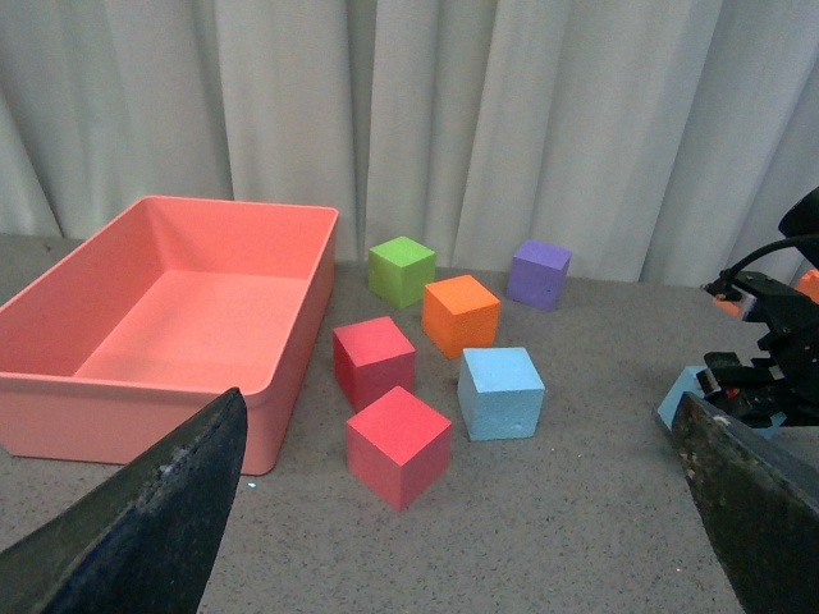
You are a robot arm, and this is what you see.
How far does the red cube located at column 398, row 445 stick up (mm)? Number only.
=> 59
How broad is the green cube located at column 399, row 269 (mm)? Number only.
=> 82
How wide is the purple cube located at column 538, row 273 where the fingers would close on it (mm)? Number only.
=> 66
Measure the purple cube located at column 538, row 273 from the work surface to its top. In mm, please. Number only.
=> 64
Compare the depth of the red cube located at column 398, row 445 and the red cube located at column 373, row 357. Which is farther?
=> red cube located at column 373, row 357
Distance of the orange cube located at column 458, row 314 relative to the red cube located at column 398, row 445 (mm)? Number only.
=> 185
